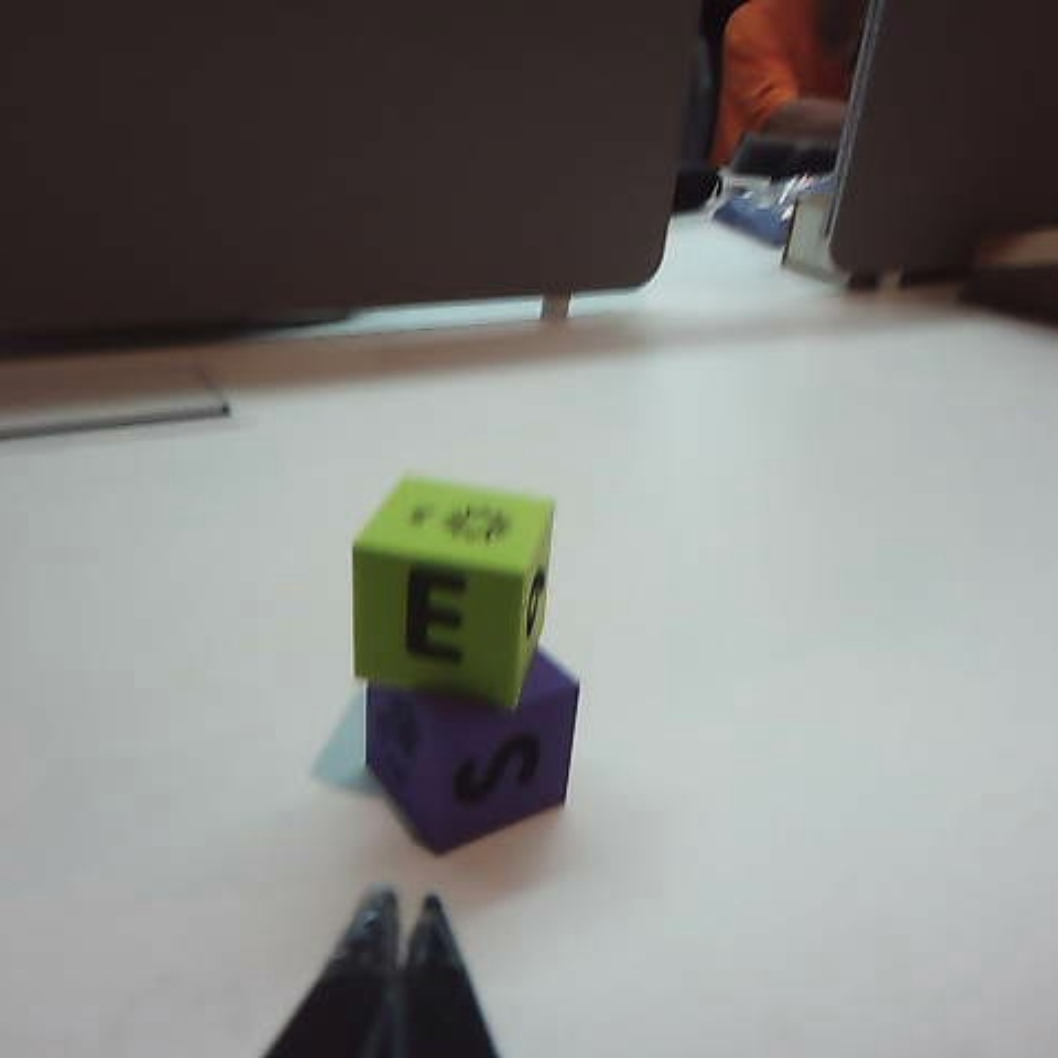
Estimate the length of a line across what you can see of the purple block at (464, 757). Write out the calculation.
Real span ~ 7.1 cm
Opposite edges: (373, 777), (574, 735)
Span in pixels = sqrt((574 - 373)**2 + (777 - 735)**2) = 205 px
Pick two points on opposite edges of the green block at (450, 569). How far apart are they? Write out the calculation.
Real span ~ 6.5 cm
Opposite edges: (431, 690), (464, 486)
Span in pixels = sqrt((464 - 431)**2 + (690 - 486)**2) = 207 px
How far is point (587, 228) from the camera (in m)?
0.83
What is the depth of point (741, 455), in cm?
62.3
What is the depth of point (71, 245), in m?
0.65
